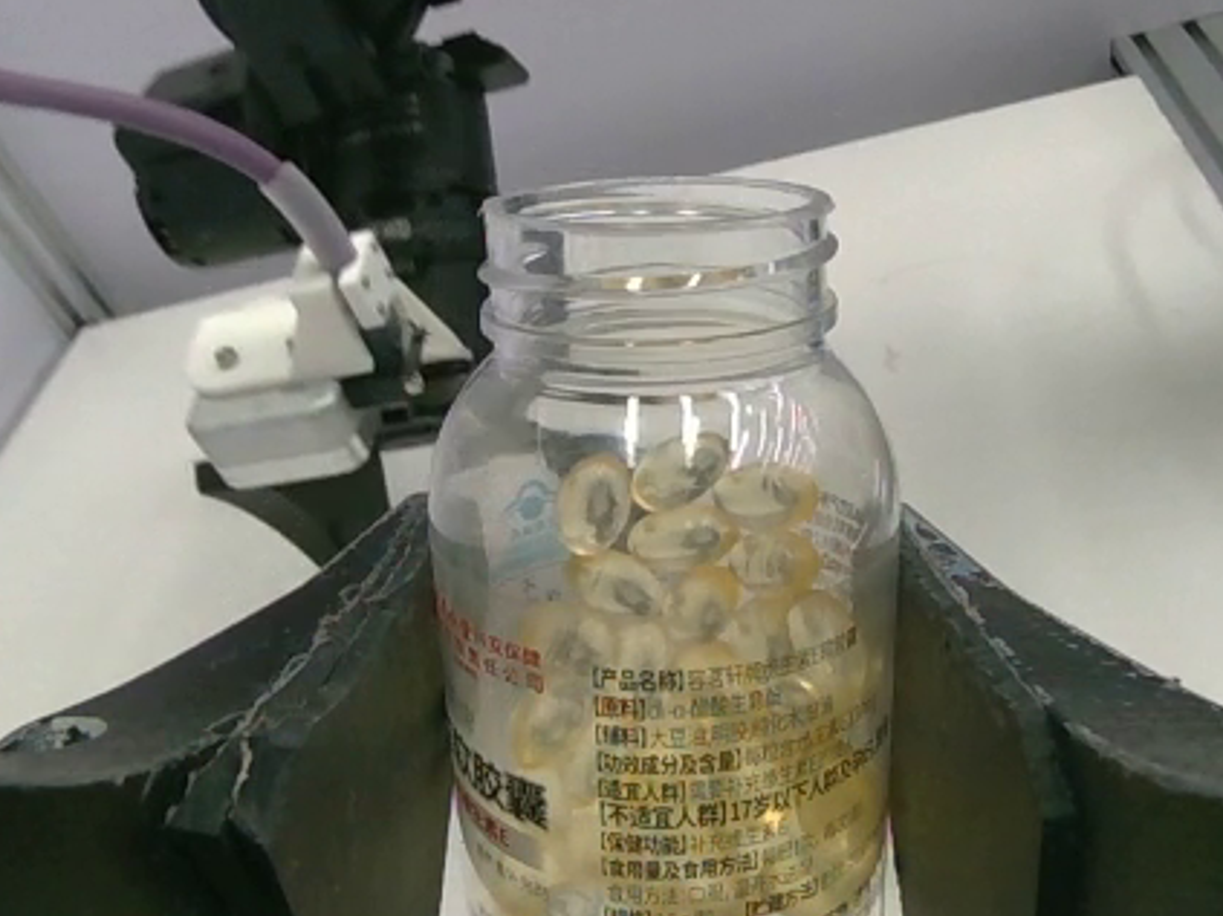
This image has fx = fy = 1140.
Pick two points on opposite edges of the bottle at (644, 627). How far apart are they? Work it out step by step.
Physical span: about 4.6 cm
Edges: (440, 627), (891, 627)
Span in the image = 891 - 440 = 451 px
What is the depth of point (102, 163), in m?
0.74
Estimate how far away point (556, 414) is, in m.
0.11
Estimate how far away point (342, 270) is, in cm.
27.7
